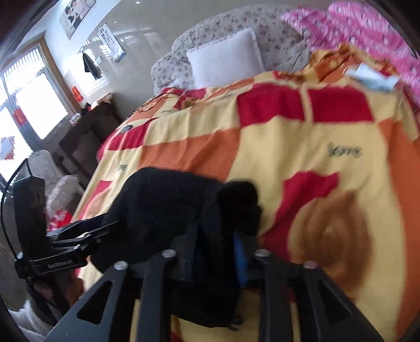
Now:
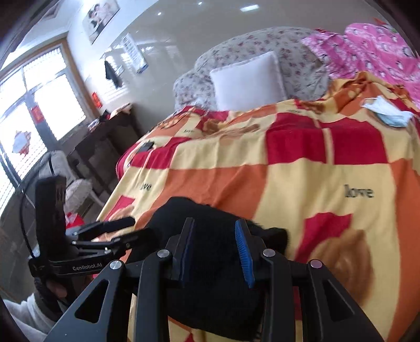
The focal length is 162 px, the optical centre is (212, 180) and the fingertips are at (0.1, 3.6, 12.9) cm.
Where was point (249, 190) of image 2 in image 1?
[222, 155]
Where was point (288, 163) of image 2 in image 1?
[262, 124]
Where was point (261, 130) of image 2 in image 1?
[233, 95]
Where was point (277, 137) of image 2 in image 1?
[249, 99]
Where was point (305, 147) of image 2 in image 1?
[280, 106]
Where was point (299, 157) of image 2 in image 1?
[273, 116]
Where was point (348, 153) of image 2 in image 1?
[330, 111]
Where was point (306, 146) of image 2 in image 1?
[281, 105]
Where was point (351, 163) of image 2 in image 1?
[333, 122]
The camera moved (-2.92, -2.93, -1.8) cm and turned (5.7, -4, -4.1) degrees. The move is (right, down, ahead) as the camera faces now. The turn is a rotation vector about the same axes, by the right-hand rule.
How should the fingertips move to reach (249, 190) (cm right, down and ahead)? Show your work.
In image 1: (222, 155)
Lens distortion: small
Without the rotation = (222, 155) rotated by (-5.7, 4, 4.1) degrees = (234, 172)
Shift in y = 172 - 190 = -18 px
Pixels from centre = 172 - 180 = -8 px
Depth = (focal length · move down - pixels from centre · move ahead) / shift = (162 · (-2.93) - (-8) · (-1.8)) / (-18) = (-474.66 - 14.4) / (-18) = -489.06 / (-18) = 27.2 cm
Right of the camera = (x - centre x) · depth / focal length = (249 - 212) · 27.2 / 162 = 6.2 cm
Down from the camera = (y - centre y) · depth / focal length = (190 - 180) · 27.2 / 162 = 1.7 cm
Offset = (right, down, depth) - fingertips = (6.2, 1.7, 27.2) - (0.1, 3.6, 12.9) = (6.1, -1.9, 14.3) cm
Between the fingers? no
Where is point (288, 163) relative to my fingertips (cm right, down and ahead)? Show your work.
In image 1: (262, 124)
Lens distortion: too large to triangulate
Estimated depth ≈ 25.2 cm
Right of the camera ≈ 12.7 cm
Down from the camera ≈ -2.9 cm
Offset = (right, down, depth) - fingertips = (12.7, -2.9, 25.2) - (0.1, 3.6, 12.9) = (12.6, -6.5, 12.3) cm
Between the fingers? no
